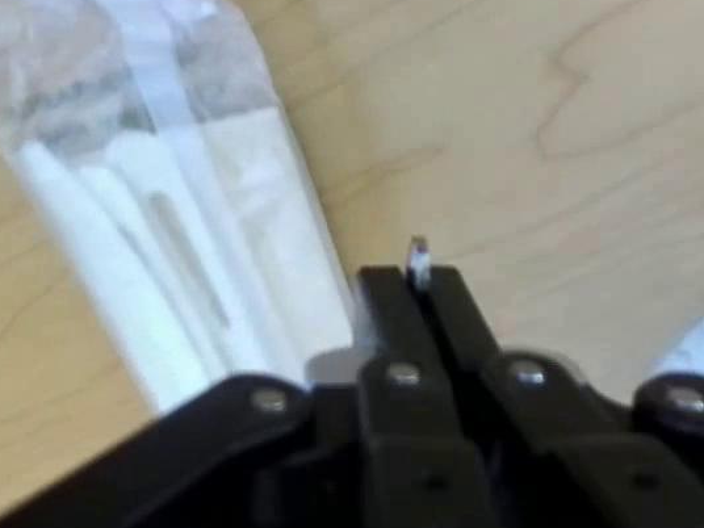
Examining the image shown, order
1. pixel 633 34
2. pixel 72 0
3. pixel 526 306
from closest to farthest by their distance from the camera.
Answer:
pixel 72 0 < pixel 633 34 < pixel 526 306

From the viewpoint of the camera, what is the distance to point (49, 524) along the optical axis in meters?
0.095

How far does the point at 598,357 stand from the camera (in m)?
0.236

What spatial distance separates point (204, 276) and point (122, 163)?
30 millimetres

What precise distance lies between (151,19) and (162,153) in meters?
0.026

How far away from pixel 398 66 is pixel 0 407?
12.2 centimetres

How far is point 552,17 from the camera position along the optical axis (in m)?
0.189

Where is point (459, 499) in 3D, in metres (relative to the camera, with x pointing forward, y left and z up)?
(0.098, -0.010, -0.023)

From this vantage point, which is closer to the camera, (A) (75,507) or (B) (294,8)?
(A) (75,507)

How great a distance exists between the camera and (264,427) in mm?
115

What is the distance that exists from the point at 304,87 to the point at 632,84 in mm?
65

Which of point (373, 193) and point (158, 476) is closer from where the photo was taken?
point (158, 476)

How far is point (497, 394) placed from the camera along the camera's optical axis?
128 millimetres

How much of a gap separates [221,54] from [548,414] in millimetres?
94

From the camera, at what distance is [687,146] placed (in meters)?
0.207

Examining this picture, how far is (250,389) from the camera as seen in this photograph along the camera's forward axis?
0.393 ft

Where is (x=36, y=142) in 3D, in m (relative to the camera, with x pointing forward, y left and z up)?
(0.181, 0.061, 0.024)

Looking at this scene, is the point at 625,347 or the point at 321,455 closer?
the point at 321,455

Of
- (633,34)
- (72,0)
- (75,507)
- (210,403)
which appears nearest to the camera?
(75,507)

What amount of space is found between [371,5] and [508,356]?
0.258 ft

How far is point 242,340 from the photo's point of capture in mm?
205

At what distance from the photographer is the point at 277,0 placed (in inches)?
7.07

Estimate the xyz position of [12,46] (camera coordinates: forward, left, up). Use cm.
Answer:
(17.4, 6.4, 4.1)
